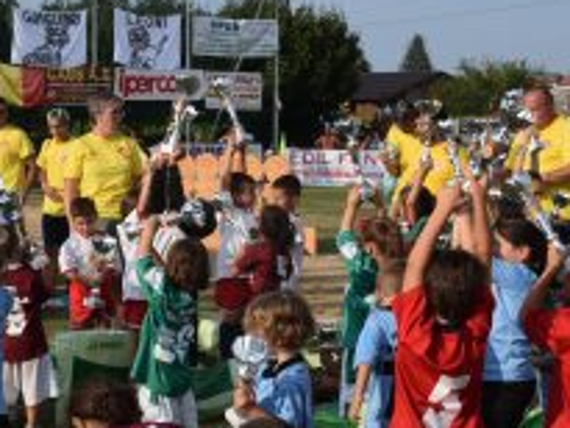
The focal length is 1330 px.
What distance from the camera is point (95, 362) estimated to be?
845 cm

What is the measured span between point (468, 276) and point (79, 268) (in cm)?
505

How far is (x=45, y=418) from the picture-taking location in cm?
858

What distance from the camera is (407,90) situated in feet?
240

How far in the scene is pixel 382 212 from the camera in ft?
32.7

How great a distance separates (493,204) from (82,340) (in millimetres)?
2988

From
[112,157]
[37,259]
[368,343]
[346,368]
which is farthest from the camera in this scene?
[112,157]

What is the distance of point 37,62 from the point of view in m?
31.9

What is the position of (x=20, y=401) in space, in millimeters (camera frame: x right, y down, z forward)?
(-1650, 1182, 8198)

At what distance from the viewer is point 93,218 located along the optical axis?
10.1m

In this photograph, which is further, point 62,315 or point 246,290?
point 62,315

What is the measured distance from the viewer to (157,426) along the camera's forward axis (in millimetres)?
4303

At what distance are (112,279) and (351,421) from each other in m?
3.10

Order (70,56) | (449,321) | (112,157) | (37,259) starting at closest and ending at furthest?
1. (449,321)
2. (37,259)
3. (112,157)
4. (70,56)

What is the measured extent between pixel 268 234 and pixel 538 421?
2.01 m

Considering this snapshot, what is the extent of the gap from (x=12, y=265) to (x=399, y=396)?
268 centimetres

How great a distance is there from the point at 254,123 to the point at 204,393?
113ft

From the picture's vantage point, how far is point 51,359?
824cm

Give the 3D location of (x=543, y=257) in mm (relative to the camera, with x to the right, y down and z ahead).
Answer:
(1155, 195, 6277)

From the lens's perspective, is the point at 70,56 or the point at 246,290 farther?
the point at 70,56

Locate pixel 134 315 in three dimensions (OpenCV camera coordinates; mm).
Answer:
(-1046, 711, 9241)

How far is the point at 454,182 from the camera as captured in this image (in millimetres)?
5233
